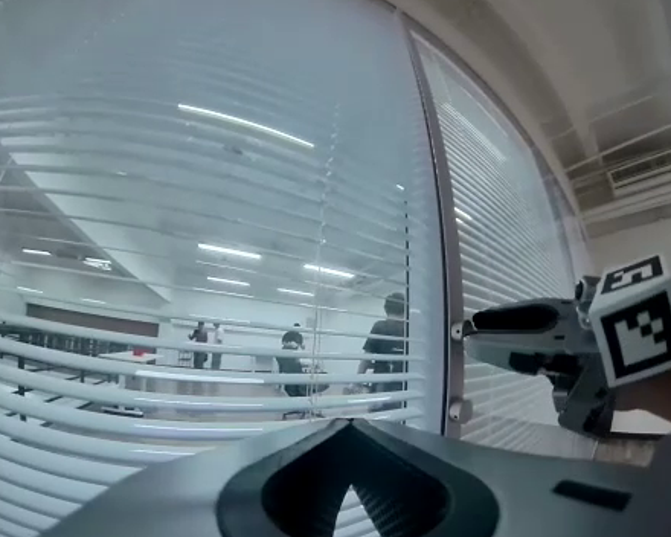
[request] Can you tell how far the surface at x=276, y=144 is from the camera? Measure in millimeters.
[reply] Its depth is about 232 mm.
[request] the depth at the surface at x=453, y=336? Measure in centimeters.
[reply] The depth is 24.9 cm.
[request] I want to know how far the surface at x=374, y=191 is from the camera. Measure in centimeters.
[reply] Depth: 27.1 cm.
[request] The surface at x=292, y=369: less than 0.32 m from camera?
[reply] yep
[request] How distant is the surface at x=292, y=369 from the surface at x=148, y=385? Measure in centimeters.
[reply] The distance is about 11.7 cm.
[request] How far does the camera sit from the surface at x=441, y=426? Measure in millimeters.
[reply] Somewhere near 218 mm.
